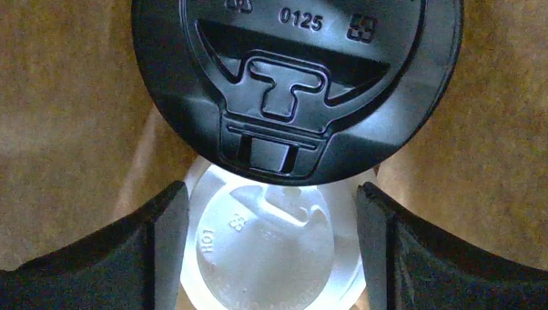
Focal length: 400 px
the spot at pixel (208, 81) depth ... 4.4 inches
the spot at pixel (395, 246) observed depth ... 3.8 inches
the spot at pixel (197, 294) distance to camera ... 5.9 inches
